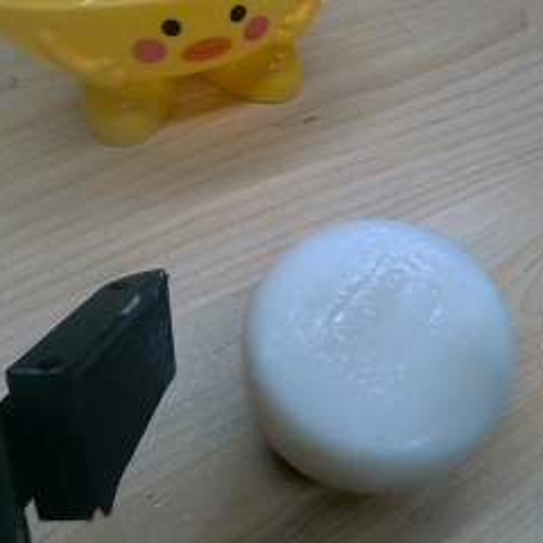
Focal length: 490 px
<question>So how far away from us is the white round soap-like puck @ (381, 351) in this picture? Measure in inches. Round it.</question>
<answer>roughly 4 in</answer>
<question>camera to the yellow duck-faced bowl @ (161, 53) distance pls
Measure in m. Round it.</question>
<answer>roughly 0.15 m</answer>
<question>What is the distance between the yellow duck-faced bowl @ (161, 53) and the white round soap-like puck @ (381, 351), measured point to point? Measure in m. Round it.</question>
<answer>roughly 0.12 m</answer>
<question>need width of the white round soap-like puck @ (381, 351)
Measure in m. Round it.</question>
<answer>roughly 0.06 m</answer>
